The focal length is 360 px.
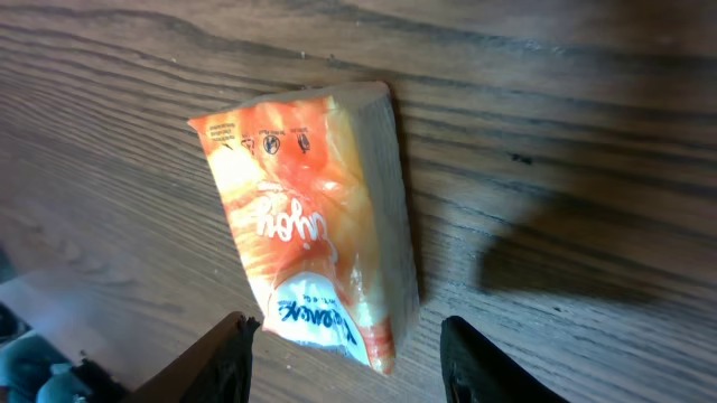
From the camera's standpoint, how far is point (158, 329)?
0.250m

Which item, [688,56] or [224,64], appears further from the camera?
[224,64]

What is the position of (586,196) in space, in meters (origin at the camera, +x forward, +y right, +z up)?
(0.079, 0.051, 0.001)

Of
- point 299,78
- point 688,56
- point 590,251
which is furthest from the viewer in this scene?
point 299,78

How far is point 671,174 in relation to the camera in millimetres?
70

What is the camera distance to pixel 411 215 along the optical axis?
104mm

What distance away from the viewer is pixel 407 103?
0.091m

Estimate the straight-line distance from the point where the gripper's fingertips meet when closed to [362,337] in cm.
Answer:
0.3

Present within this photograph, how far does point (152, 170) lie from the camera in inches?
6.54

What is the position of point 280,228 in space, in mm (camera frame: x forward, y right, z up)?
(97, -20, -8)

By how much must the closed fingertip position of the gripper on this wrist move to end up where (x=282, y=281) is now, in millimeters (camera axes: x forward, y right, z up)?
(9, -21, 11)

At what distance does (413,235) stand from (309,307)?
1.43 inches

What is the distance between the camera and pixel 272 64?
0.107 m

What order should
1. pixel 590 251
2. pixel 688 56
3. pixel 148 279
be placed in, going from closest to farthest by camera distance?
pixel 688 56
pixel 590 251
pixel 148 279

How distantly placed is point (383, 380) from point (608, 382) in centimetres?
7.8

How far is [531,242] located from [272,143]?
67 mm

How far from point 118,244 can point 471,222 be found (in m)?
0.220

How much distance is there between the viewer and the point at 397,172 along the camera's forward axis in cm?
9.4

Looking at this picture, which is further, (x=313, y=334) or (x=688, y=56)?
(x=313, y=334)

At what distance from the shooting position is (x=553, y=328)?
96 millimetres

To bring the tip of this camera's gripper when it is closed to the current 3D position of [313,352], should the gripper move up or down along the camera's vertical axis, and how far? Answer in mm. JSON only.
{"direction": "down", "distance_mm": 33}

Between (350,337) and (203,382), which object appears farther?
(350,337)

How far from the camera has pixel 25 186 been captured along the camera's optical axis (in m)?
0.269

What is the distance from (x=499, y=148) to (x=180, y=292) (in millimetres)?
191

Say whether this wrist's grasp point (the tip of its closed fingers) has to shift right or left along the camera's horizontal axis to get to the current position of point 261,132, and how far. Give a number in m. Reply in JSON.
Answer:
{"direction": "left", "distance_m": 0.022}

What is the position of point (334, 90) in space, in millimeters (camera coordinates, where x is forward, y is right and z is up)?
(85, -5, 26)

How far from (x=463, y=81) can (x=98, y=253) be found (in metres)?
0.270
